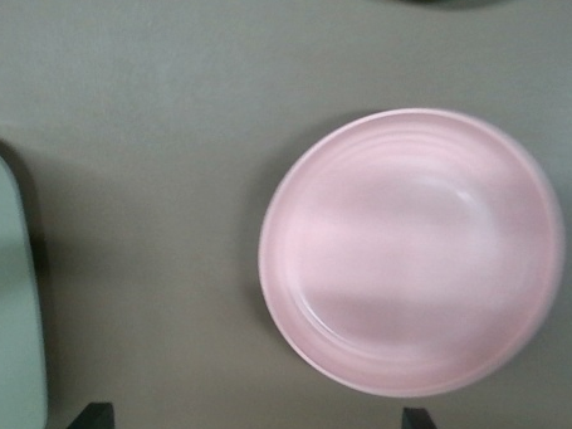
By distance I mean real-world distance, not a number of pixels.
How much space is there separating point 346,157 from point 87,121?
7.06 inches

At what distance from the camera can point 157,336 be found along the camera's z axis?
366 millimetres

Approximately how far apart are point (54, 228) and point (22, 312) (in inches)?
2.54

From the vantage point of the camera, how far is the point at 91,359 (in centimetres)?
37.1

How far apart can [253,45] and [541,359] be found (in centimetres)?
30.8

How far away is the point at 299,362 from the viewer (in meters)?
0.37

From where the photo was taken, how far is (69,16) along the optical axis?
0.33 metres

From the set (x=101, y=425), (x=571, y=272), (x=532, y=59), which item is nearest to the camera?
(x=101, y=425)

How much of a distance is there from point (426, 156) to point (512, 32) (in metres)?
0.09

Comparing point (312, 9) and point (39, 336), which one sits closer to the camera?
point (312, 9)

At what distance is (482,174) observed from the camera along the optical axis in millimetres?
332

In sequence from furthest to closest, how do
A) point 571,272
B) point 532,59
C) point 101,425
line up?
point 571,272
point 532,59
point 101,425

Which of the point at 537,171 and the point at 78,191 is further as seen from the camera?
the point at 78,191

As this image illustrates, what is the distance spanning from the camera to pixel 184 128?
339mm

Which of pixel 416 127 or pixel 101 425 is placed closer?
pixel 101 425

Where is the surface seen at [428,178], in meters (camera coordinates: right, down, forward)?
(0.098, -0.025, 0.337)

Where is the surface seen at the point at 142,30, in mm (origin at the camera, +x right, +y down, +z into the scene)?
(-94, -120, 329)

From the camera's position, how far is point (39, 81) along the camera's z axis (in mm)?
336

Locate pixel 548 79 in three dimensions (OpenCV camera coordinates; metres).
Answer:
(0.173, -0.088, 0.325)

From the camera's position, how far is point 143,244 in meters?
0.35

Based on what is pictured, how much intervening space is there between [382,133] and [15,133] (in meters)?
0.25

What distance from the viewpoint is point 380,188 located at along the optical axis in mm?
339

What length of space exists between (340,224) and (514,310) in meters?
0.14
